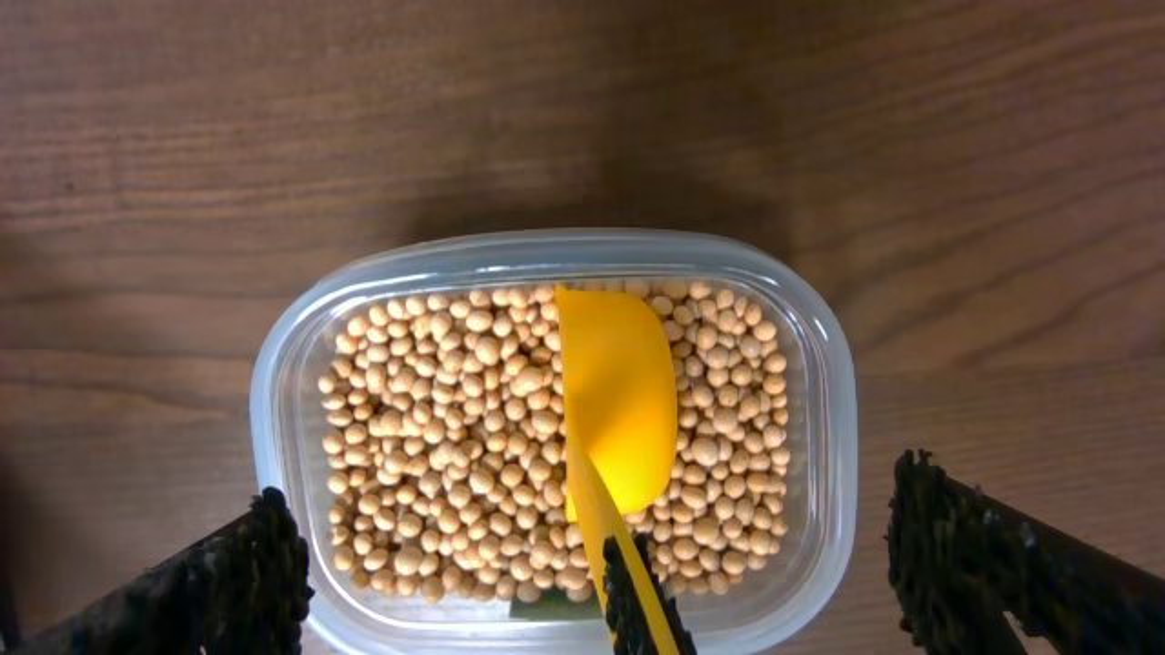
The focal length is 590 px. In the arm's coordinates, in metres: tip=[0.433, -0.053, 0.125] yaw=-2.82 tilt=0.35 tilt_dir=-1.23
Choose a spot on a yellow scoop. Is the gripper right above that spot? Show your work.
Yellow scoop: at (616, 353)
Where the gripper would land: (579, 449)
Gap right in the image ~ 0.010 m
Gap up in the image ~ 0.023 m
Image right, in the arm's axes = (cos(yaw), sin(yaw)) = (cos(-2.82), sin(-2.82)) = (-0.949, -0.316)
Image up, in the arm's axes = (-sin(yaw), cos(yaw)) = (0.316, -0.949)
Move = gap right * image right + gap up * image up = 0.010 * (-0.949, -0.316) + 0.023 * (0.316, -0.949) = (-0.002, -0.025) m
Target = tip + move = (0.433, -0.053) + (-0.002, -0.025) = (0.431, -0.078) m
Distance to move = sqrt((-0.002)**2 + (-0.025)**2) = 0.025 m
Lined up (within 0.02 m)? 0.025 >= 0.02, so no
